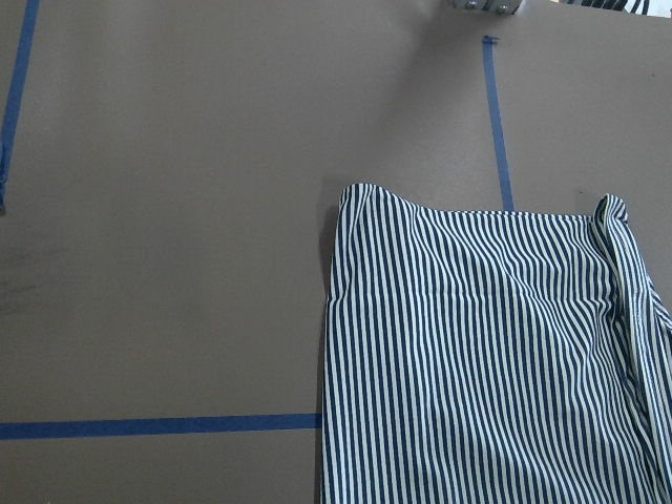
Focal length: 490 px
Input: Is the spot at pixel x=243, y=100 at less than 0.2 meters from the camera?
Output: No.
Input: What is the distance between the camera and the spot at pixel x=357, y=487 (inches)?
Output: 13.1 inches.
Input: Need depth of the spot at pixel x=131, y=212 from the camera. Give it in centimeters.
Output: 36.1 centimeters.
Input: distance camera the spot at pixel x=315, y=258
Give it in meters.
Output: 0.377 meters.
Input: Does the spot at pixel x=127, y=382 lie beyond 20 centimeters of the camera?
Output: Yes.
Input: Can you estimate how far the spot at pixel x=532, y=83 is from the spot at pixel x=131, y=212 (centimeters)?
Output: 37.7 centimeters.
